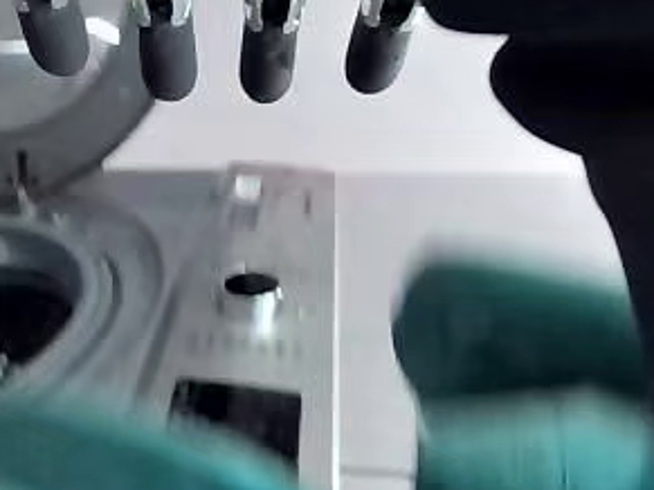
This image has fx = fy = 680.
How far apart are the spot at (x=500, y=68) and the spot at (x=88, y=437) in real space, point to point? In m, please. 0.118 metres
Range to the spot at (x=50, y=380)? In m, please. 0.406 metres
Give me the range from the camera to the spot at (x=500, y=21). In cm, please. 6.4 centimetres
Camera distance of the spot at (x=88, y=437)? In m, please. 0.147 metres
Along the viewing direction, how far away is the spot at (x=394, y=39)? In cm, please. 17.6 centimetres
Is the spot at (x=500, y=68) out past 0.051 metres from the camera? yes
